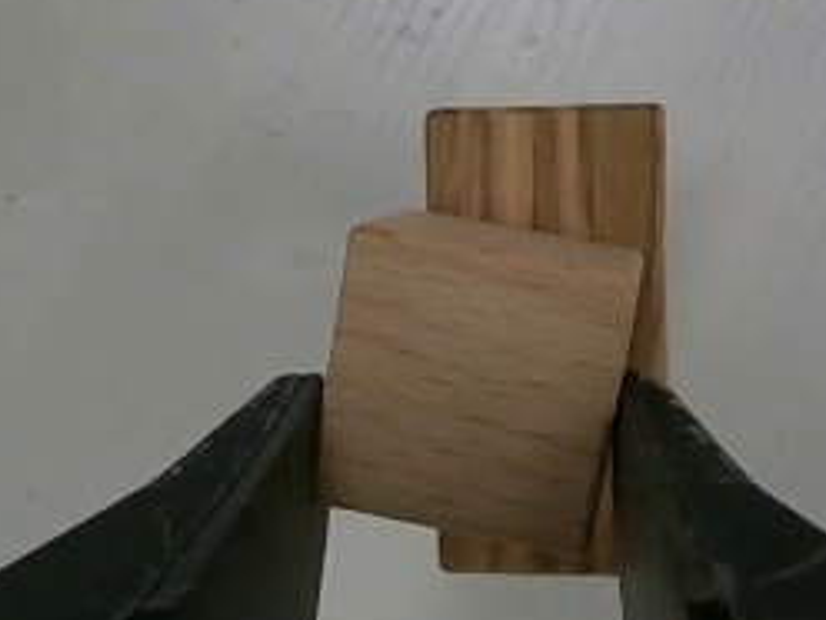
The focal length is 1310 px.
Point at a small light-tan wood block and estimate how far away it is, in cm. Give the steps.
Position in the image: (481, 345)
Endpoints: (331, 352), (613, 405)
Apparent size = √((613 - 331)² + (405 - 352)²) = 287 px
Physical size ≈ 2.9 cm
Depth = focal length × physical size / apparent size = 1310 × 2.9 / 287 = 13.2 cm
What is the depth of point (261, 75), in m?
0.268
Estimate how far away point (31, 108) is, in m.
0.274
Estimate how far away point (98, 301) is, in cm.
27.8
